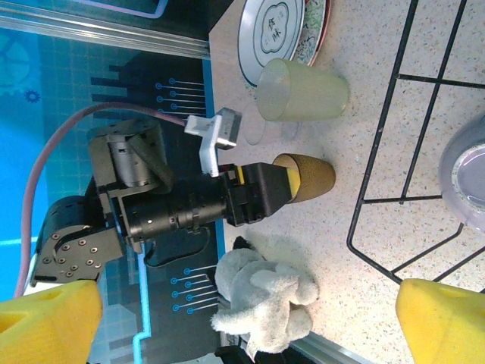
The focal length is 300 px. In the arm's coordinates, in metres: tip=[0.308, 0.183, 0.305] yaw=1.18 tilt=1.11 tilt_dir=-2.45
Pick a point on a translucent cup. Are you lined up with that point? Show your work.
Translucent cup: pixel (303, 89)
Going straight down, the gripper lands: right of the picture
Error right in the picture: about -0.204 m
Error up in the picture: about 0.145 m
Picture right, in the arm's axes = (cos(yaw), sin(yaw)) = (cos(1.18), sin(1.18)) = (0.381, 0.925)
Picture up, in the arm's axes = (-sin(yaw), cos(yaw)) = (-0.925, 0.381)
Move = error right * picture right + error up * picture up = -0.204 * (0.381, 0.925) + 0.145 * (-0.925, 0.381) = (-0.212, -0.133) m
New position = tip + move = (0.308, 0.183) + (-0.212, -0.133) = (0.096, 0.050) m
Distance to move = sqrt((-0.212)^2 + (-0.133)^2) = 0.250 m
Lined up (within 0.02 m)? 0.250 >= 0.02, so no
